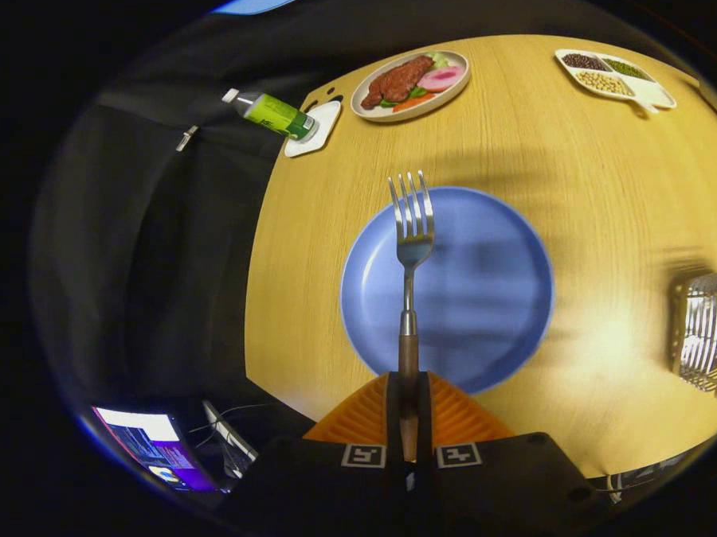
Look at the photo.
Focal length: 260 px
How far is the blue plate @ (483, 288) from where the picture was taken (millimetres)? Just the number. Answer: 196
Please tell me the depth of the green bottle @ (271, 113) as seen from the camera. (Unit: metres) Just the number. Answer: 0.353
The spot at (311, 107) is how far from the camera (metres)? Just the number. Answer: 0.508
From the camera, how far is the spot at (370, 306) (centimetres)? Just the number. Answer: 26.4
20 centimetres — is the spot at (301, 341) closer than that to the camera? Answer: no
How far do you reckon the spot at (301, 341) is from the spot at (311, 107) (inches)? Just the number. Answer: 22.8
